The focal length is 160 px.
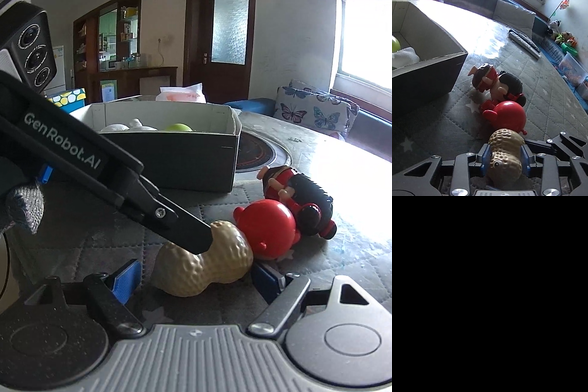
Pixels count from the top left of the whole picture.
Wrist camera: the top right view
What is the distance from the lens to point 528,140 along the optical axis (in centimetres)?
19.8

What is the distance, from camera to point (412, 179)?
0.208 feet

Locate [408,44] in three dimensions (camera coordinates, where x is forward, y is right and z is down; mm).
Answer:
(253, -154, -101)

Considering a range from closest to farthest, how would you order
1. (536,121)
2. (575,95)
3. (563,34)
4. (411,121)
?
(411,121) → (536,121) → (575,95) → (563,34)

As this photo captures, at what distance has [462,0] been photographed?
1583 millimetres

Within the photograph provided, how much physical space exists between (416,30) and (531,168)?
0.886 ft

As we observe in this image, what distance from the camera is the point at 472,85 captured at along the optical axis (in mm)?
256

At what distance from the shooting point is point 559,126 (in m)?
0.328

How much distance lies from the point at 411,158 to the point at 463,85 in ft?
0.488

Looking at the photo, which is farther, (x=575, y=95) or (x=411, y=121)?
(x=575, y=95)

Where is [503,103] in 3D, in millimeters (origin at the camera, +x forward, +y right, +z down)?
(210, 18, 8)

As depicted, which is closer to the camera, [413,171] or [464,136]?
[413,171]

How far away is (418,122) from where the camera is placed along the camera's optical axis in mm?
176

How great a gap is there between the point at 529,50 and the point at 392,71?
0.551m

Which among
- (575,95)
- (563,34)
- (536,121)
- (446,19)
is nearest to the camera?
(536,121)

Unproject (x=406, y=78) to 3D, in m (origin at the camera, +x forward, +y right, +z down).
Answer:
(0.127, -0.076, -0.018)

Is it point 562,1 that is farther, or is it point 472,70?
point 562,1

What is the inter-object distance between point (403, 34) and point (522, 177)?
328 millimetres

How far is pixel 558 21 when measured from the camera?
218.9 centimetres

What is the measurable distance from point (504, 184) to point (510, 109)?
9.5 cm

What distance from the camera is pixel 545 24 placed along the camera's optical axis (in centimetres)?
216.1

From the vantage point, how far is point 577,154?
171 millimetres

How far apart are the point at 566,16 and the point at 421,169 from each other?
2784 mm
